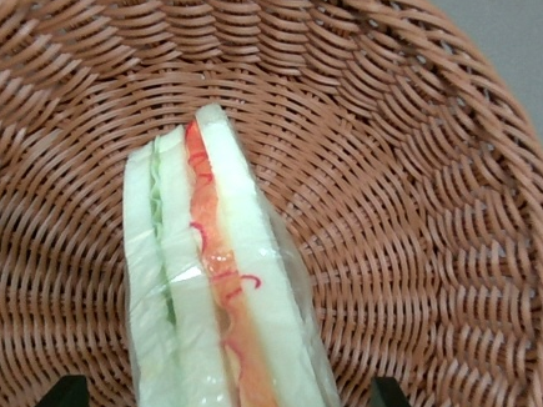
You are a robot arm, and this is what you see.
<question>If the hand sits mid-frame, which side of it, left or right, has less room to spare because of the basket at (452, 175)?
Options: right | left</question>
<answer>right</answer>
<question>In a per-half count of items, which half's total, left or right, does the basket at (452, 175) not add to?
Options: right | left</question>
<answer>left</answer>
